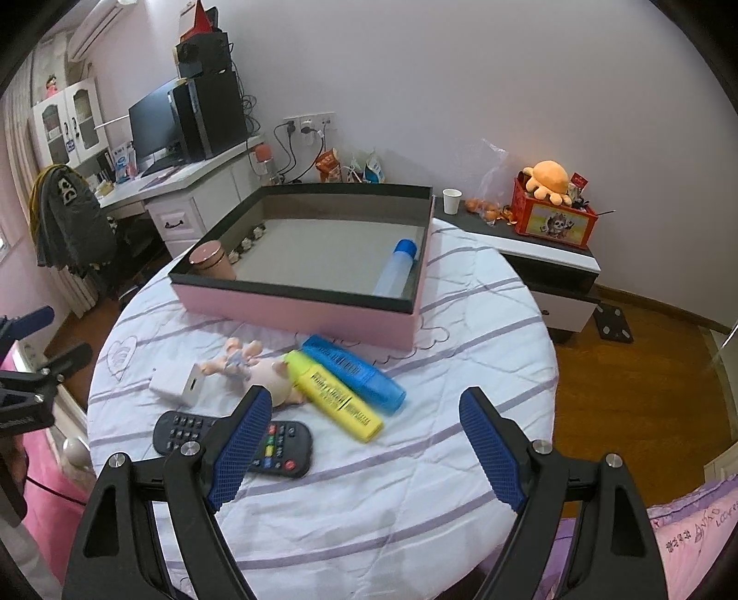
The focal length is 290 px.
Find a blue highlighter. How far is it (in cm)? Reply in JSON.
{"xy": [355, 372], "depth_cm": 22.3}
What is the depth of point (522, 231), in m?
0.916
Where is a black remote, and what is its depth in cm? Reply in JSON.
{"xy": [282, 450], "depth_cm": 18.4}
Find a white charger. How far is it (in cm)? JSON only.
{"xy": [178, 386], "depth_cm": 21.5}
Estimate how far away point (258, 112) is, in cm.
100.7
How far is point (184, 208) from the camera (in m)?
0.830
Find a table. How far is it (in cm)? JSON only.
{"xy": [415, 485], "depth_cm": 16.9}
